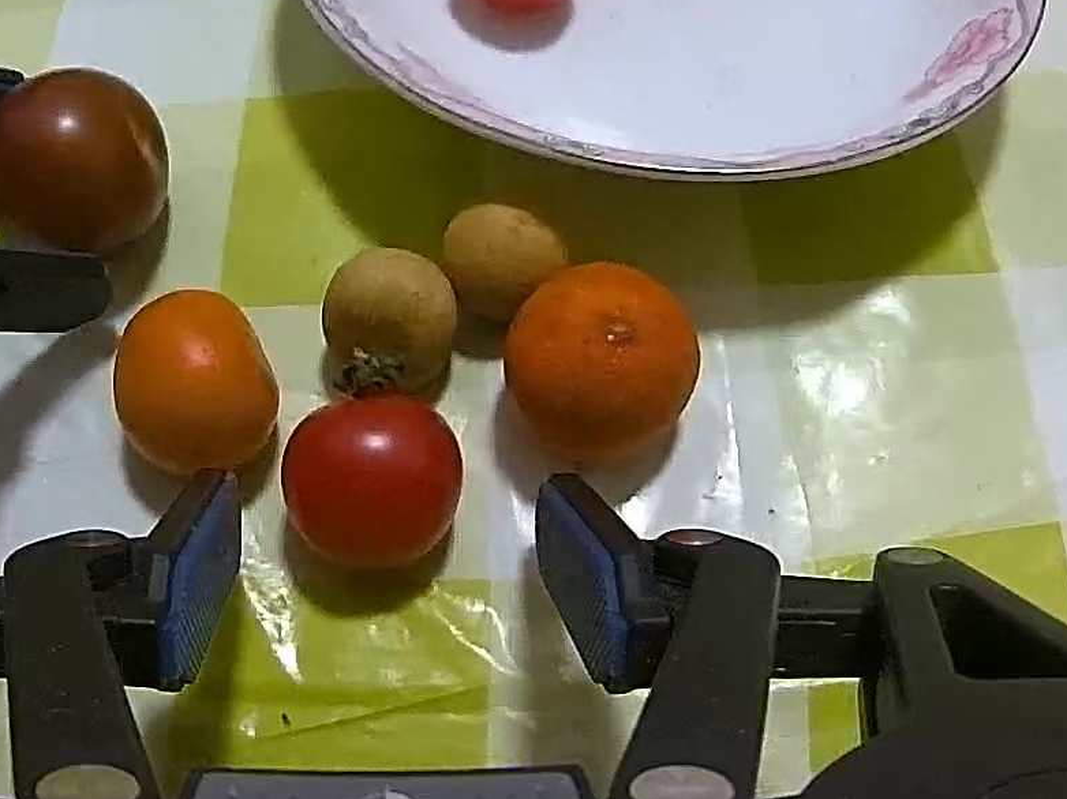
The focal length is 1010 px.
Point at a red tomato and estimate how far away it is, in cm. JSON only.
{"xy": [370, 479], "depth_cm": 15.8}
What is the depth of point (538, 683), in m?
0.16
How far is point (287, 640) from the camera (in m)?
0.17
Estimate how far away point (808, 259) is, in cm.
19.5
